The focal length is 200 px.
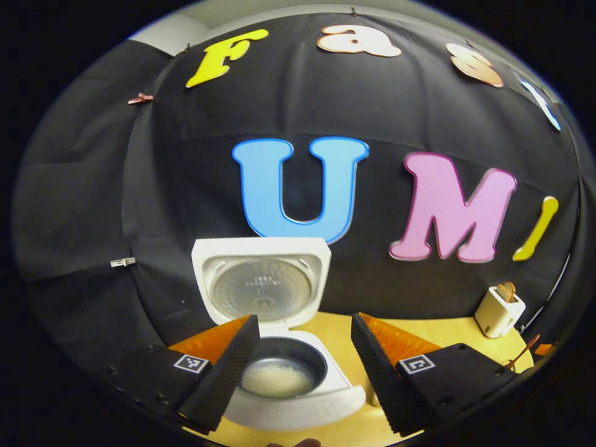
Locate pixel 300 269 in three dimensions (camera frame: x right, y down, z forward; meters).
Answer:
(0.005, 0.092, 0.343)

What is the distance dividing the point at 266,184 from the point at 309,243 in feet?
0.765

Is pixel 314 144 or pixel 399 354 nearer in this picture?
pixel 399 354

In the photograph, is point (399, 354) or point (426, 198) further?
point (426, 198)

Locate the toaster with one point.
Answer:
[499,310]

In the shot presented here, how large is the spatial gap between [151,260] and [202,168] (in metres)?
0.423

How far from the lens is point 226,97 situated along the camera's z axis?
0.428m

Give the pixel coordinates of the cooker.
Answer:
(297, 388)

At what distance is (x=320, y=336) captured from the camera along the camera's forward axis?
545mm

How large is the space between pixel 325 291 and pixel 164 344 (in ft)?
2.342

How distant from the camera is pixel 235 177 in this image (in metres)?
0.500

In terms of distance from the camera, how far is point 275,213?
1.657 ft

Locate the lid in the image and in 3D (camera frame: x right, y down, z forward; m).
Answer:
(263, 282), at (-0.062, 0.120, 0.338)

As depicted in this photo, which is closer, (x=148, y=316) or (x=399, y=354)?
(x=399, y=354)

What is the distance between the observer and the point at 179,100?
0.454 metres

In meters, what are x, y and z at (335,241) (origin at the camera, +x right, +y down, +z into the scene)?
(0.096, 0.051, 0.498)

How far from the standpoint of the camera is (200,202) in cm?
55.7

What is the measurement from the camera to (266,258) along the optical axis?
31.6 cm

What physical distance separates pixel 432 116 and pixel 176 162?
28.88 inches

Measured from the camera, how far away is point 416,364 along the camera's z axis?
53 mm
